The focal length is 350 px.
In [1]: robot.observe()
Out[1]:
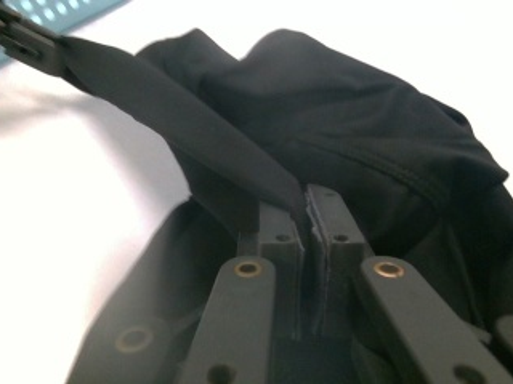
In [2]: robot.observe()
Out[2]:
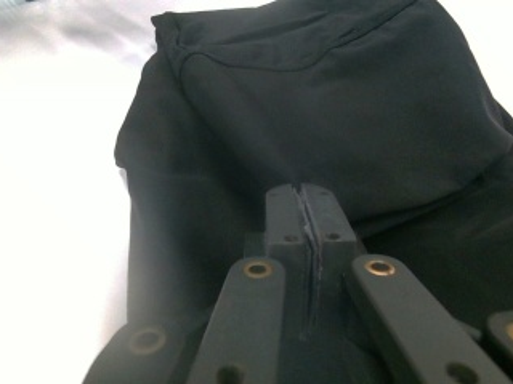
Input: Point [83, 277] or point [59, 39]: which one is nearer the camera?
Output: point [83, 277]
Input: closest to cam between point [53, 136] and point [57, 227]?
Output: point [57, 227]
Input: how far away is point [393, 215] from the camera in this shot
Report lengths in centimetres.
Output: 16.2
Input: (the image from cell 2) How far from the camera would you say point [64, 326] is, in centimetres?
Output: 14.9
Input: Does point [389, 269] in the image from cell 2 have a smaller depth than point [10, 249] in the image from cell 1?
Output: Yep.
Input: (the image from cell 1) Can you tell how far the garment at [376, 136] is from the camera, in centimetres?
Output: 15.7
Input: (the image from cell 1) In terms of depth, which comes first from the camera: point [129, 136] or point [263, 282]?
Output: point [263, 282]
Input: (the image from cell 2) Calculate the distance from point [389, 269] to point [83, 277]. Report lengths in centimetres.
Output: 13.9
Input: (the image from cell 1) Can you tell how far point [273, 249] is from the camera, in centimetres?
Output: 8.1
